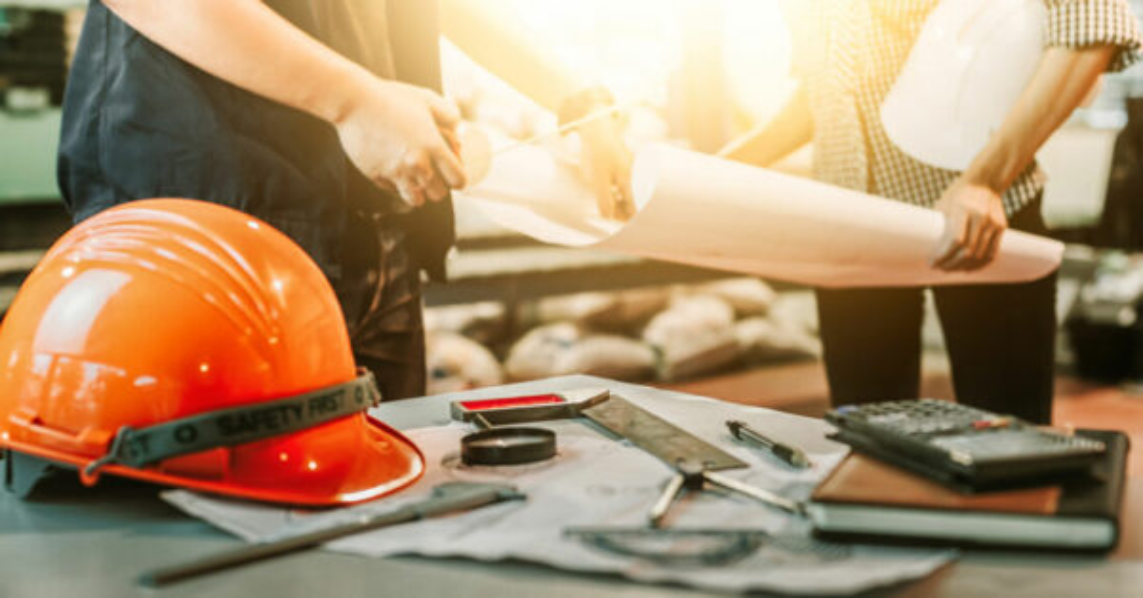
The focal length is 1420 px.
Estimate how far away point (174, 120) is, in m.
1.284
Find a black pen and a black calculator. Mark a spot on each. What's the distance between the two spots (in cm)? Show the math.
Black pen: at (768, 444), depth ≈ 113.7 cm
Black calculator: at (962, 442), depth ≈ 97.0 cm
Gap in the image plane ≈ 11.1 cm
Depth gap = 113.7 − 97.0 = 16.7 cm
Straight-line distance = √(gap in the image plane² + depth gap²) = √(11.1² + 16.7²) = 20.1 cm
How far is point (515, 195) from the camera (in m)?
1.539
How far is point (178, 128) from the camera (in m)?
1.286
